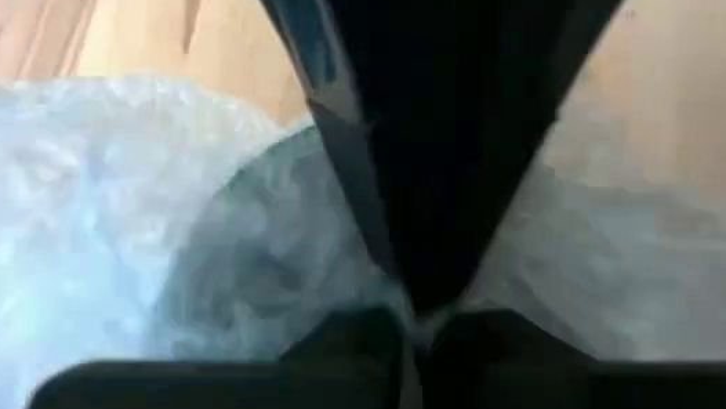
Operator: Need depth of the spot at [533, 351] from the camera. A rough figure will do. Reply in plain English.
Robot: I'd say 2 inches.
Operator: how far between the spot at [558, 406] and the spot at [236, 388]
A rough figure will do. Reply in plain English.
Robot: Estimated: 1 inch.
Operator: What is the true 3D distance from the spot at [54, 387] to the spot at [533, 351]? A rough figure will do. Reply in plain English.
Robot: I get 2 inches.
